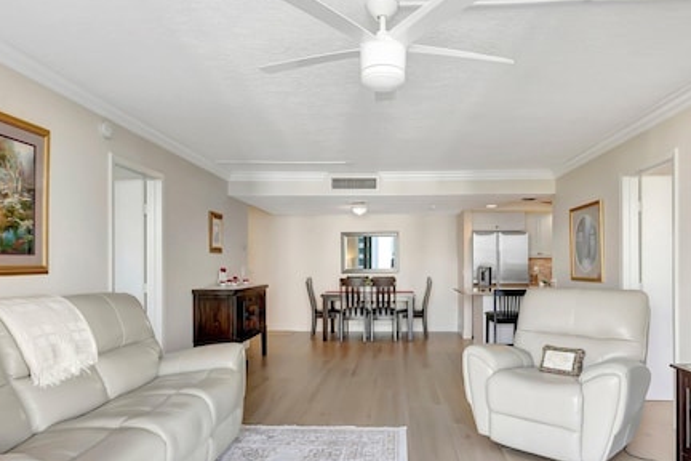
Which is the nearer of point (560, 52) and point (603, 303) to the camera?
point (560, 52)

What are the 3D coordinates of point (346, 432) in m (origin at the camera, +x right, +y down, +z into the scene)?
(0.01, 1.42, 3.10)

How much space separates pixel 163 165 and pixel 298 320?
14.9 feet

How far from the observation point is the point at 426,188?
5668 mm

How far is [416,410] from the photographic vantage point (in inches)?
142

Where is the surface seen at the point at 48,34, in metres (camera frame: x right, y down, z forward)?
(-1.44, -0.95, 2.46)

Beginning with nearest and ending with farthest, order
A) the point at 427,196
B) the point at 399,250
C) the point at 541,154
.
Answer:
the point at 541,154, the point at 427,196, the point at 399,250

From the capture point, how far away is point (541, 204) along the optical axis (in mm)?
6660

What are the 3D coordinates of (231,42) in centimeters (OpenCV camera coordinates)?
(-56, -94, 244)

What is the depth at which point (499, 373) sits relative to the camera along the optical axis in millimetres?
2819

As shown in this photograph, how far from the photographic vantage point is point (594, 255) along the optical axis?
4287mm

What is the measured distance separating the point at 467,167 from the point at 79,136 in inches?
149

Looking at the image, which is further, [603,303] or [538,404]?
[603,303]

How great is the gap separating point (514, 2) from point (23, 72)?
8.64 ft

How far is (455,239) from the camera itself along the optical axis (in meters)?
8.03

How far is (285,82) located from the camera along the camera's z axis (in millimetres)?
2977

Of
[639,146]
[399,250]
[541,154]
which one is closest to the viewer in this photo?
[639,146]

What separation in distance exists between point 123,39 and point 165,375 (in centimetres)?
195

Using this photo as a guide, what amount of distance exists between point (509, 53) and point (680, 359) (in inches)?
93.0

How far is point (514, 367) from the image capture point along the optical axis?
300 centimetres

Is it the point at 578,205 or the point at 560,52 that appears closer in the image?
the point at 560,52

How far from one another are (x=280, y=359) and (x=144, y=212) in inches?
98.8

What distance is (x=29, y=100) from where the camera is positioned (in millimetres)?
2854
